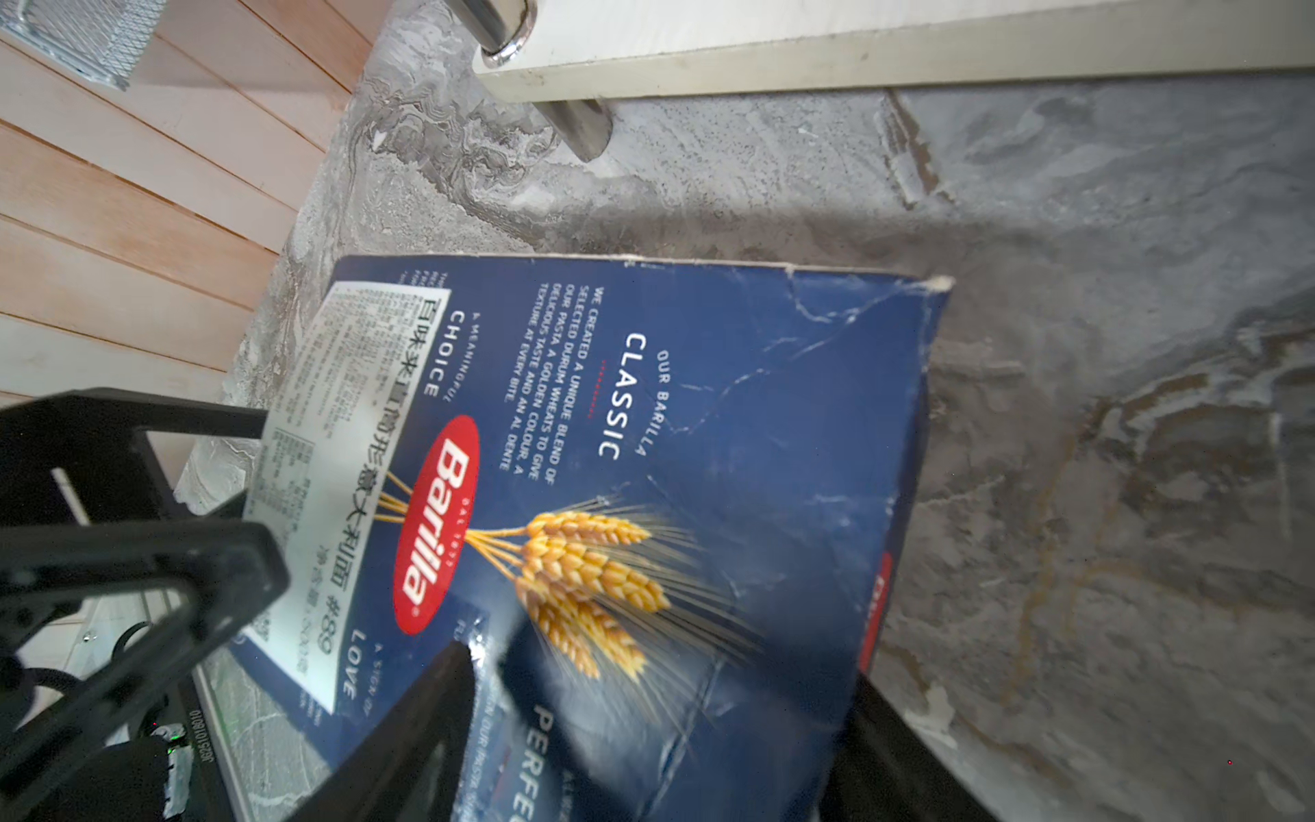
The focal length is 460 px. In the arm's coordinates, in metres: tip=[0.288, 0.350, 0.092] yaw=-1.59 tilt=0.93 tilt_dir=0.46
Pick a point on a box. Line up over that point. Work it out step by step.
Box: at (640, 462)
Spot straight below the gripper: (634, 667)
Offset right in the image ≈ 0.008 m
Offset up in the image ≈ 0.037 m
Image right, in the arm's axes = (cos(yaw), sin(yaw)) = (cos(-1.59), sin(-1.59)) = (-0.019, -1.000)
Image up, in the arm's axes = (-sin(yaw), cos(yaw)) = (1.000, -0.019)
Move = offset right · image right + offset up · image up = 0.008 · (-0.019, -1.000) + 0.037 · (1.000, -0.019) = (0.037, -0.009) m
New position = tip + move = (0.288, 0.350) + (0.037, -0.009) = (0.325, 0.341) m
Distance to move = √(0.037² + (-0.009)²) = 0.038 m
Lined up before the move (within 0.02 m)? 0.038 ≥ 0.02, so no
